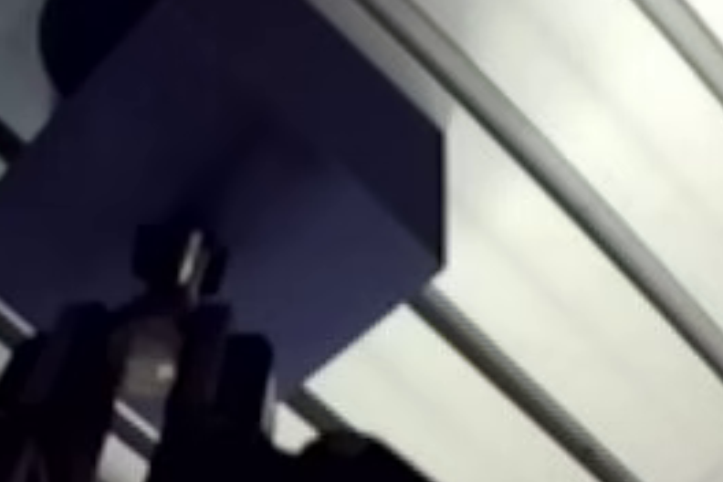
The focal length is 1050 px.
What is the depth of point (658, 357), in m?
0.29
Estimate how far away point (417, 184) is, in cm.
22.0
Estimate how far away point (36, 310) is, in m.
0.21
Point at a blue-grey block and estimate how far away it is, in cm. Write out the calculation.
Location: (236, 130)
Endpoints: (83, 88), (363, 330)
Span in pixels = √((363 − 83)² + (330 − 88)²) = 370 px
True span ≈ 7.2 cm
Distance from the camera = focal length × true span / span in pixels = 1050 × 7.2 / 370 = 20.4 cm
